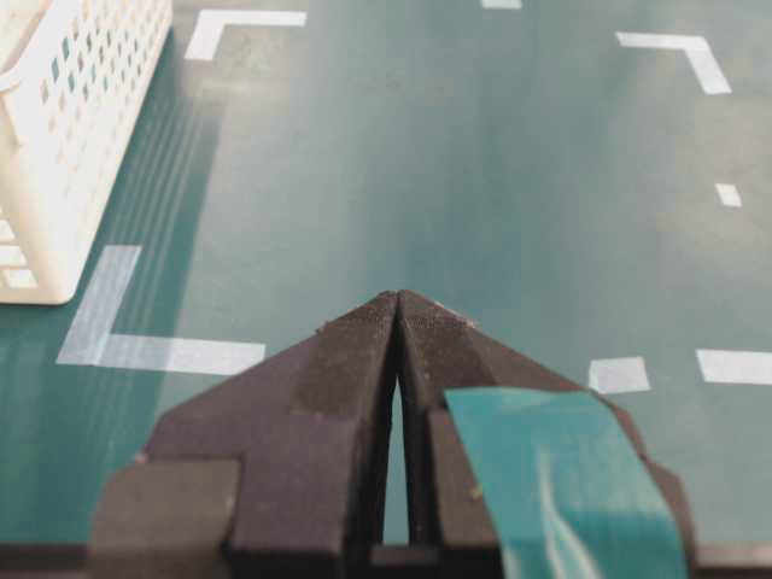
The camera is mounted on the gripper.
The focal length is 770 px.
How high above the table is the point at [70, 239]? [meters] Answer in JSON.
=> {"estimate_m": 0.026}
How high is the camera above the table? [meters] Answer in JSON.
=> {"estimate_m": 0.269}
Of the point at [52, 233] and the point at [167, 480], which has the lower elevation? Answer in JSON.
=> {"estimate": "point at [52, 233]"}
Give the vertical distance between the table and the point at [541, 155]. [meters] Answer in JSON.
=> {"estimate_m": 0.000}
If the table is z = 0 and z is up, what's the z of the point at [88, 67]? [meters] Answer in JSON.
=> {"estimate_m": 0.071}
